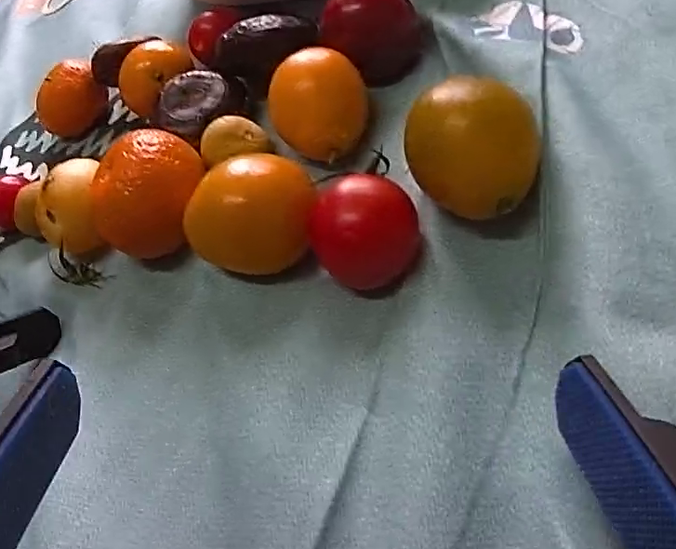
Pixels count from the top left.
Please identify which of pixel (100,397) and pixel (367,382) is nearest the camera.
pixel (367,382)
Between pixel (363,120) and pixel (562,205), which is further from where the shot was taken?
Pixel (363,120) is the farther one.
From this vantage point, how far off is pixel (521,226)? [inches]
That's 5.9 inches.
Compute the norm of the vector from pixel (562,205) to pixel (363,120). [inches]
~2.9 inches
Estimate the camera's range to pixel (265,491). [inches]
Depth: 5.4 inches.
